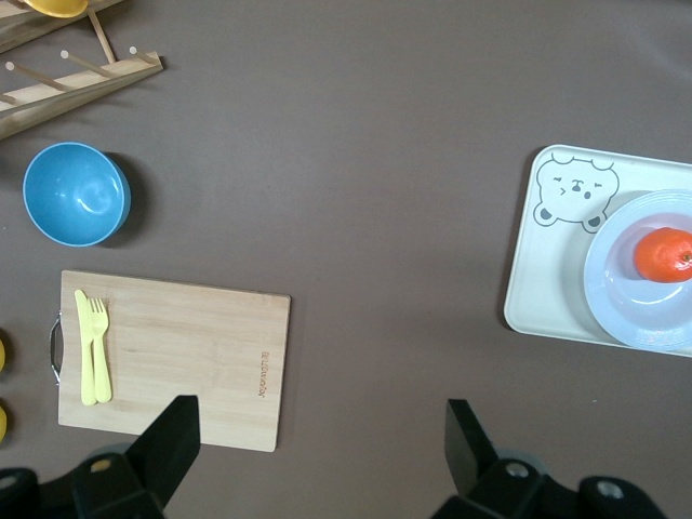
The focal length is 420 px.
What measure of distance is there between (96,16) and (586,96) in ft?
2.207

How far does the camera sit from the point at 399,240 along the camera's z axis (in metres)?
0.596

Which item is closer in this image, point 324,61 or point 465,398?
point 324,61

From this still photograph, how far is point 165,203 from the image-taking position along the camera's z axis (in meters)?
0.594

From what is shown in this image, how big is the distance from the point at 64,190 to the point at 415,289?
506 millimetres

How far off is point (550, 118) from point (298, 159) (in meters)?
0.351

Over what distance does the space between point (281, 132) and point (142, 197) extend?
220 mm

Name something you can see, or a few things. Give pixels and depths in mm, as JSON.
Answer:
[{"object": "cutting board", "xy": [173, 357], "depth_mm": 608}]

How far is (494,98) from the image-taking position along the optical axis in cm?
56.9

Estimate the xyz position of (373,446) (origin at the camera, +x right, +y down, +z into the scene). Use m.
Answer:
(0.037, 0.276, 0.634)

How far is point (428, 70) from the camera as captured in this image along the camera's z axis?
1.856 feet

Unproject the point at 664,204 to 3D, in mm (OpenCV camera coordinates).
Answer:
(439, -83, 578)

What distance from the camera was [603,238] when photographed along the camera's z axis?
0.587m

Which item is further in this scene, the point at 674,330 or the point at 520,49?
the point at 674,330

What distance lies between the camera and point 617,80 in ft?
1.850

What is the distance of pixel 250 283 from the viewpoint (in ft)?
1.986

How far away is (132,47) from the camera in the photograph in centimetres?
56.1
